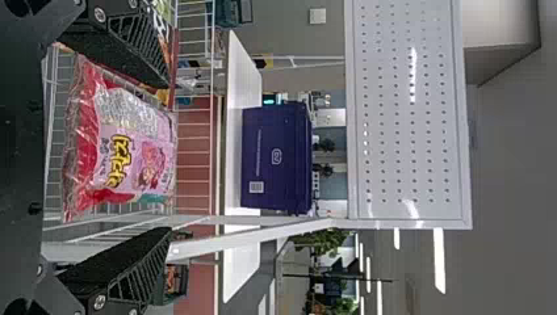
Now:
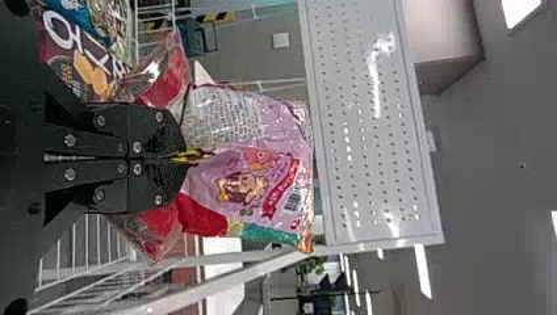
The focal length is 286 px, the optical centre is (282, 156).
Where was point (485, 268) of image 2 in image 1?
[507, 271]
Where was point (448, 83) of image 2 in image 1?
[494, 73]
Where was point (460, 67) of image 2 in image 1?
[511, 56]
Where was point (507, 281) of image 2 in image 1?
[531, 287]
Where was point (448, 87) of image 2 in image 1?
[494, 78]
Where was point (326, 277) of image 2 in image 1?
[339, 261]
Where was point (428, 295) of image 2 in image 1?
[442, 290]
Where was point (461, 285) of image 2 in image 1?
[479, 285]
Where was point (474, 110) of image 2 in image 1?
[520, 105]
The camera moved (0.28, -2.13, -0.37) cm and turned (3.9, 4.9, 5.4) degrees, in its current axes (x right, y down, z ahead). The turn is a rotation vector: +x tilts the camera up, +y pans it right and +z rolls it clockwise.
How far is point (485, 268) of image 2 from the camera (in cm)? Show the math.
Match in image 1: (507, 271)
Lens distortion: small
Without the rotation = (507, 271) rotated by (-3.9, -4.9, -5.4) degrees = (485, 266)
Shift in y = 266 - 268 = -2 px, too small to triangulate
Depth by eye ≈ 245.3 cm
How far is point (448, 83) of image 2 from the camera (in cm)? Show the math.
Match in image 1: (494, 73)
Lens distortion: small
Without the rotation = (494, 73) rotated by (-3.9, -4.9, -5.4) degrees = (448, 81)
Shift in y = 81 - 83 = -2 px, too small to triangulate
Depth by eye ≈ 267.0 cm
